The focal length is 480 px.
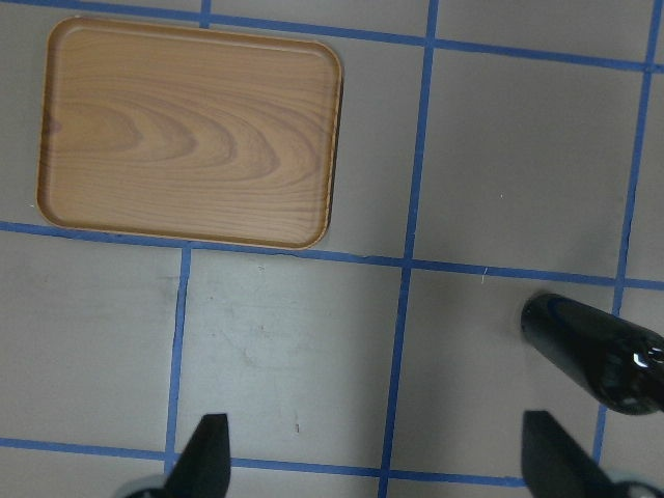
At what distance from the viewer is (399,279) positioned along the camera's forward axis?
53.6 cm

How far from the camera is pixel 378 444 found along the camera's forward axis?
545 millimetres

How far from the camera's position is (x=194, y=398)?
1.758 feet

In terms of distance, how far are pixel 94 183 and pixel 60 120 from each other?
0.075 metres

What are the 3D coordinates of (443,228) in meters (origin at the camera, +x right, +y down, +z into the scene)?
(0.119, -0.022, 0.534)

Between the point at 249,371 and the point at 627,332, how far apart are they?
37.0 centimetres

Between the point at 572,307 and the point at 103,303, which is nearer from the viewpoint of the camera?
the point at 572,307

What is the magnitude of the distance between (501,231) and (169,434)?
435 mm

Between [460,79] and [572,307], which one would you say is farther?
[460,79]

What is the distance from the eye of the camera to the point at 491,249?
53.7 cm

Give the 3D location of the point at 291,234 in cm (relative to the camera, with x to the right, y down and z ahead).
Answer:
(-5.0, -1.4, 52.9)

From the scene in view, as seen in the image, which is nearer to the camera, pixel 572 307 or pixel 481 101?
pixel 572 307

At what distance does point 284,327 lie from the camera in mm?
534

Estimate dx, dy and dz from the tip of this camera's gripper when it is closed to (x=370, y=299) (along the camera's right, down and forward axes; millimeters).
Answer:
(26, -1, 375)

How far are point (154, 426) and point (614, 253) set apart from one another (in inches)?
21.79

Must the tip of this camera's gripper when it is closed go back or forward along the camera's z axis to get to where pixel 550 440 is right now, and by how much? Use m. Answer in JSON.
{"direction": "back", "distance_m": 0.032}

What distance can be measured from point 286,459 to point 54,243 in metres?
0.351

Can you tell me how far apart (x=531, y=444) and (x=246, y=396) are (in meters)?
0.442

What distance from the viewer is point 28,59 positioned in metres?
0.510

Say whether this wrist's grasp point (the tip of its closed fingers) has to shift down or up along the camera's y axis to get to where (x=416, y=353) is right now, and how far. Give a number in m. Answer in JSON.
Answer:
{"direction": "down", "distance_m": 0.060}

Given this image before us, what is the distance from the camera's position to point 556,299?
51.5cm

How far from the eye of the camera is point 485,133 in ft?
1.738

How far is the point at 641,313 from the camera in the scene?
546 millimetres

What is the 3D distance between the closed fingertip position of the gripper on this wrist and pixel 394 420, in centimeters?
41.1

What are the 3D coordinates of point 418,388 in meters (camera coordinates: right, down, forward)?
(0.093, 0.159, 0.543)
